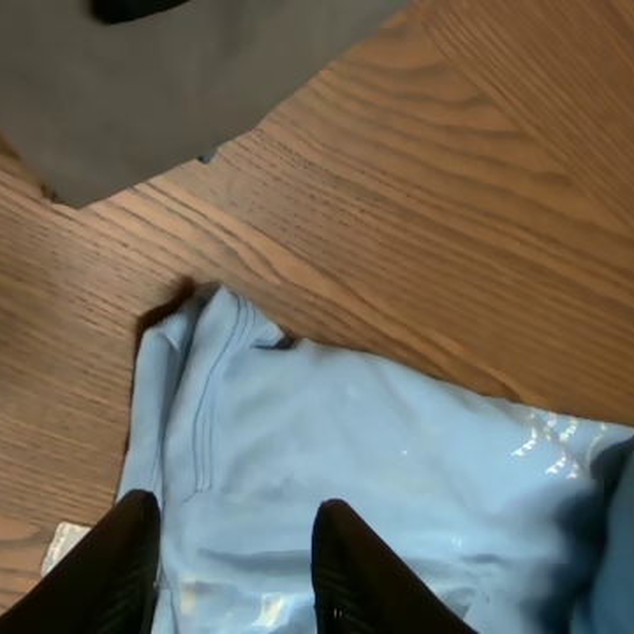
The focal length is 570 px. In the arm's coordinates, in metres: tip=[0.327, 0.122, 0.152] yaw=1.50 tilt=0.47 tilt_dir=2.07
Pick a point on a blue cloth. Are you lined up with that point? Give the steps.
Blue cloth: pixel (532, 504)
Going straight down, the gripper lands at: (87, 322)
Offset right in the image: about 0.283 m
Offset up in the image: about -0.143 m
Image right, in the arm's axes = (cos(yaw), sin(yaw)) = (cos(1.50), sin(1.50)) = (0.071, 0.997)
Image up, in the arm's axes = (-sin(yaw), cos(yaw)) = (-0.997, 0.071)
Move = offset right * image right + offset up * image up = 0.283 * (0.071, 0.997) + (-0.143) * (-0.997, 0.071) = (0.163, 0.272) m
Target = tip + move = (0.327, 0.122) + (0.163, 0.272) = (0.490, 0.394) m
Distance to move = sqrt(0.163^2 + 0.272^2) = 0.317 m
Lined up (within 0.02 m)? 0.317 >= 0.02, so no
